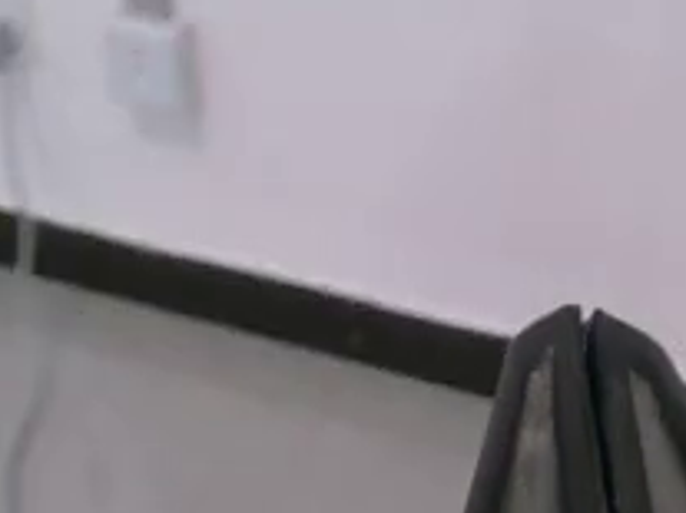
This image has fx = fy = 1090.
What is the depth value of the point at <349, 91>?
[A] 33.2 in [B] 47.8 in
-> [A]
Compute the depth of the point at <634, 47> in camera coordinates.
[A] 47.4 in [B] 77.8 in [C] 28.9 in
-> [C]
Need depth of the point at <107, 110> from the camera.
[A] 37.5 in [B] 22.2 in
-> [A]
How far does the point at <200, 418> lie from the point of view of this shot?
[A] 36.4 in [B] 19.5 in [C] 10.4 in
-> [A]
